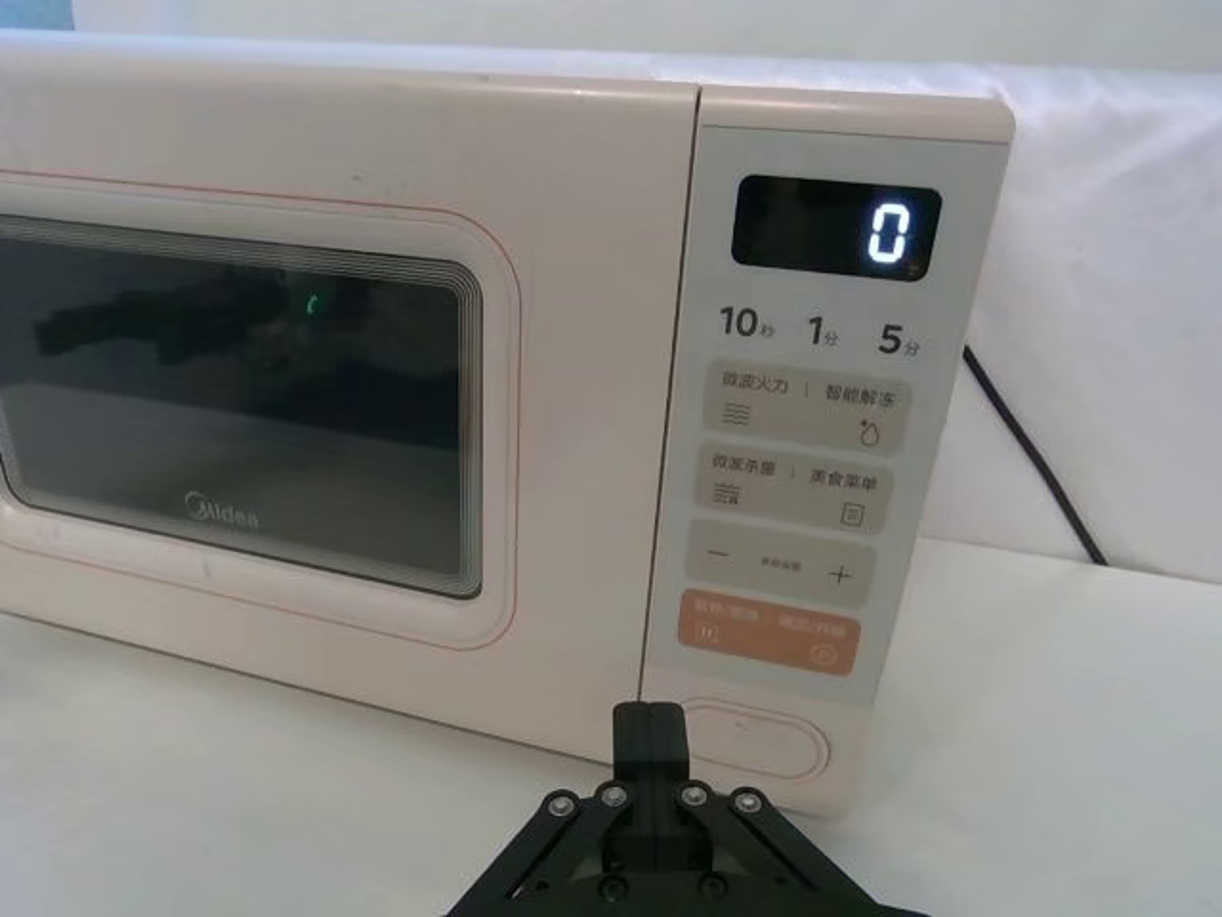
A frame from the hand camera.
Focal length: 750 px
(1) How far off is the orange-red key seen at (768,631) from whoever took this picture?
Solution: 25.5 cm
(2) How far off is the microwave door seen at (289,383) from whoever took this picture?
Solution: 27.6 cm
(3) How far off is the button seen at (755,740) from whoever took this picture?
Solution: 27.3 cm
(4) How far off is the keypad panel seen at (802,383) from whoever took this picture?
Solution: 22.2 cm
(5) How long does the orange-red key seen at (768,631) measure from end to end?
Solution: 6.0 cm
